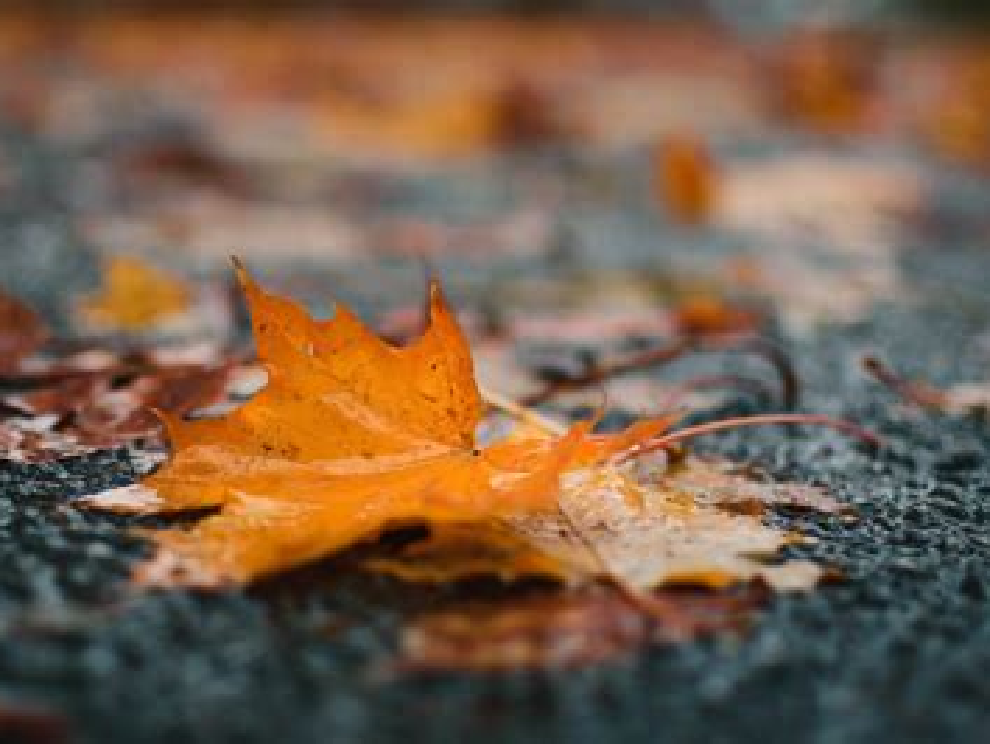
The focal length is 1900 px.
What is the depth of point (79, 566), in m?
0.315
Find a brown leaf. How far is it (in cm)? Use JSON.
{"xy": [563, 630], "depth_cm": 29.8}
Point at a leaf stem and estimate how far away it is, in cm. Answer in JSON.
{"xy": [745, 423], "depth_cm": 37.8}
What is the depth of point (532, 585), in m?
0.310
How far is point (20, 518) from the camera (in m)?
0.333
